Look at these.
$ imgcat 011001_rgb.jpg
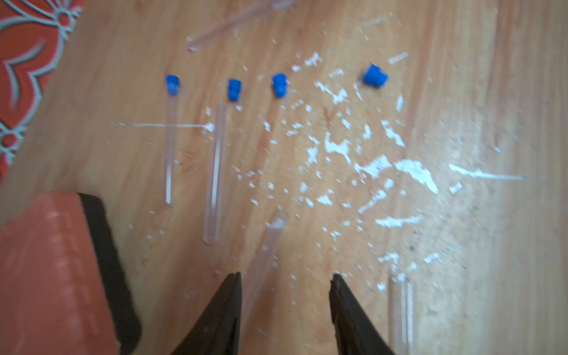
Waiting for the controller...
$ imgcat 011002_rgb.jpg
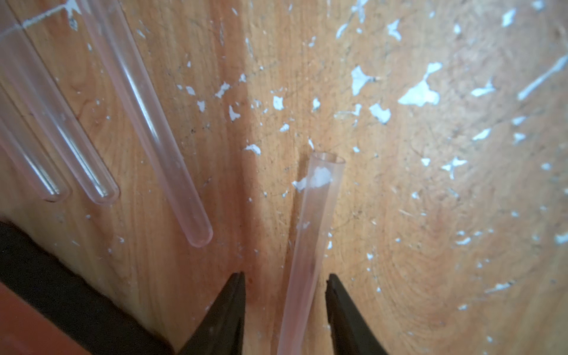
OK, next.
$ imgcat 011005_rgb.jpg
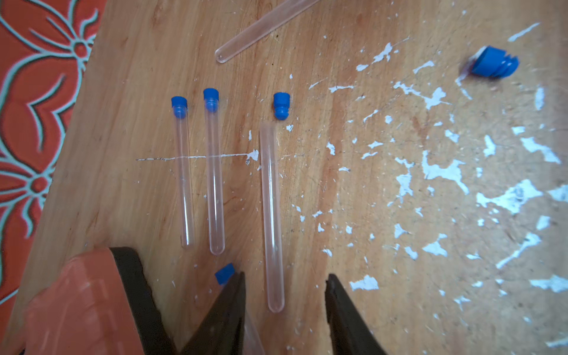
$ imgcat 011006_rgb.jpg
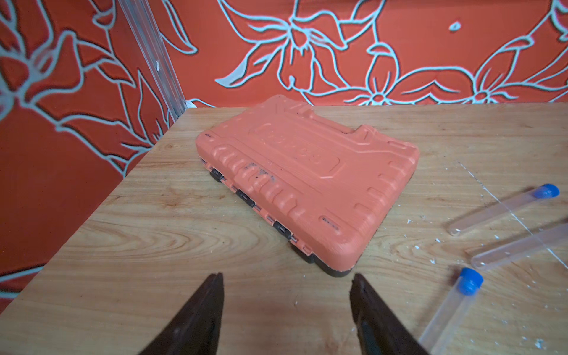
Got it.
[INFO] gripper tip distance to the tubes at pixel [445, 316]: 6.8 inches
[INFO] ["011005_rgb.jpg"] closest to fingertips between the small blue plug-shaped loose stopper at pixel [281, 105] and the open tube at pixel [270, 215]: the open tube
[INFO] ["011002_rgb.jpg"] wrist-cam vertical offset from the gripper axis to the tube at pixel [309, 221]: 0.8 inches up
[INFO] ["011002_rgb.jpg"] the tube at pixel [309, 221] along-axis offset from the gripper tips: 0.8 inches
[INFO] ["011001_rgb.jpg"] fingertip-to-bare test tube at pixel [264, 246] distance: 4.3 inches
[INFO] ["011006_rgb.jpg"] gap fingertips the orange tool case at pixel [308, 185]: 5.0 inches
